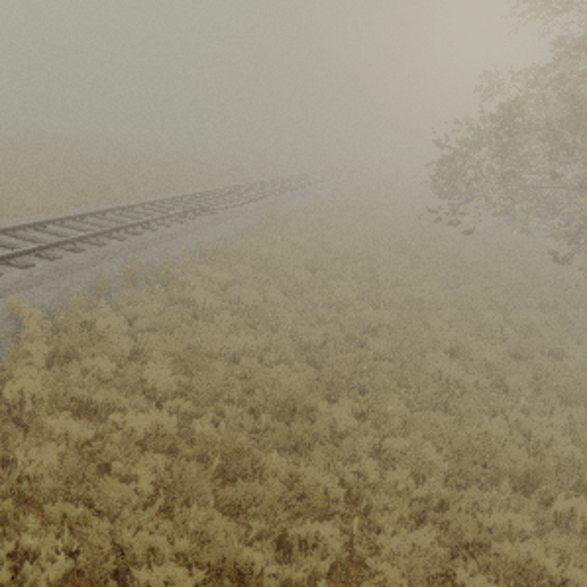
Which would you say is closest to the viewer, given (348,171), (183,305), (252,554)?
(252,554)

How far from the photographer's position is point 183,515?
6.48 metres

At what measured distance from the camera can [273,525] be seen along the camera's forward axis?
21.7 ft

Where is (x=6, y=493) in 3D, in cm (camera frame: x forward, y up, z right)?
(617, -214, -305)

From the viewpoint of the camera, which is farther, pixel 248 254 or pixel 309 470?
pixel 248 254

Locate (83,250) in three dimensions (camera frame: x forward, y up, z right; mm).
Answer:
(14516, 1037, -5082)

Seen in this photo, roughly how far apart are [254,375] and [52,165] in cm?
2325

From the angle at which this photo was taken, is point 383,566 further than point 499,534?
No

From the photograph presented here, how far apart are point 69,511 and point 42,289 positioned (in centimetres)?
686

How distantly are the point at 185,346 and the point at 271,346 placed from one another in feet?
5.48

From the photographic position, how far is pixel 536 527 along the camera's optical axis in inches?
301

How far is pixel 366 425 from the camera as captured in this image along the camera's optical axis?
31.1 ft

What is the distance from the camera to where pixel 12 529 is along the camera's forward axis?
5.59m

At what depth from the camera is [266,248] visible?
19.9m

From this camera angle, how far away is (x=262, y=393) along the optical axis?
9.90 meters

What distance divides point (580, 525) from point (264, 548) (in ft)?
13.4

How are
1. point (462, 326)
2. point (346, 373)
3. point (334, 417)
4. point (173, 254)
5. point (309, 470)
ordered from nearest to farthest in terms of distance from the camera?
point (309, 470)
point (334, 417)
point (346, 373)
point (462, 326)
point (173, 254)

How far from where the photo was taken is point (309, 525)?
6.70 metres

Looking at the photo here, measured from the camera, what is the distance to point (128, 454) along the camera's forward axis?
25.5ft

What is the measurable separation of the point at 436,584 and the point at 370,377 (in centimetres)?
474

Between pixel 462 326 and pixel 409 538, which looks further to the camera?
pixel 462 326

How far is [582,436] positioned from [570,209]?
1076 cm

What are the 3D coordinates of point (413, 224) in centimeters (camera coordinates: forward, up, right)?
(3207, 324, 546)
